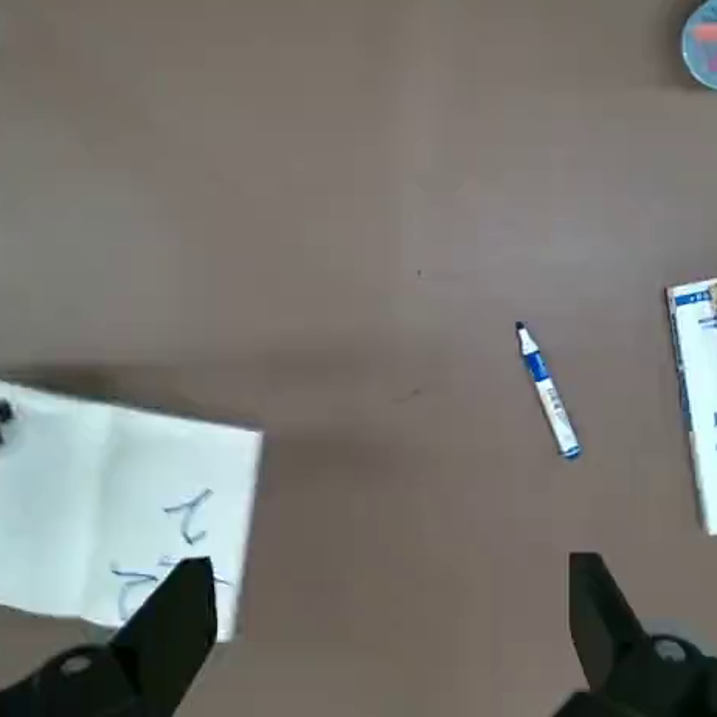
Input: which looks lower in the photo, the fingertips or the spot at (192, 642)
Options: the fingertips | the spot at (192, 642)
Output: the spot at (192, 642)
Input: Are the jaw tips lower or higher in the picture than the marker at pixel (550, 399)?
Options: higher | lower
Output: lower
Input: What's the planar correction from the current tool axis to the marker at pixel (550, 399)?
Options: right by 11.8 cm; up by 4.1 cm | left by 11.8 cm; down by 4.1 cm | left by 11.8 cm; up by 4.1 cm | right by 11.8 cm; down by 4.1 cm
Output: right by 11.8 cm; down by 4.1 cm
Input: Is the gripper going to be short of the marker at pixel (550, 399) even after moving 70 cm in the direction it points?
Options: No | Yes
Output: No
